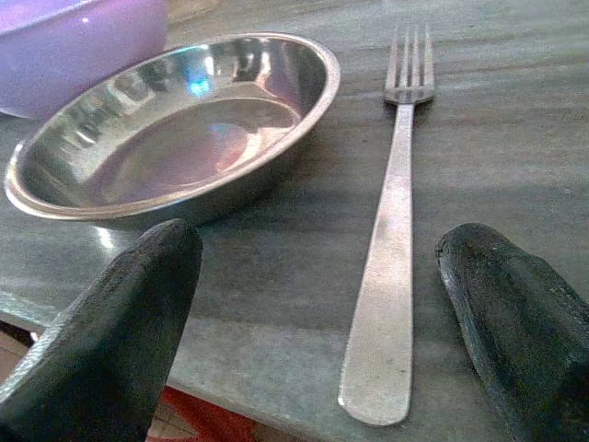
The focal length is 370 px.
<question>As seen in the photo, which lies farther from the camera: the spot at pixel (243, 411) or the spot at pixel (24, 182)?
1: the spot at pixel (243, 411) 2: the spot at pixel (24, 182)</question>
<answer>2: the spot at pixel (24, 182)</answer>
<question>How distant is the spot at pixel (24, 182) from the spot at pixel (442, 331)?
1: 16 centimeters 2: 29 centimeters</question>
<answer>1: 16 centimeters</answer>
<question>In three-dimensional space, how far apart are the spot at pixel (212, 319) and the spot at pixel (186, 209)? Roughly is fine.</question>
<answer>4 centimeters</answer>
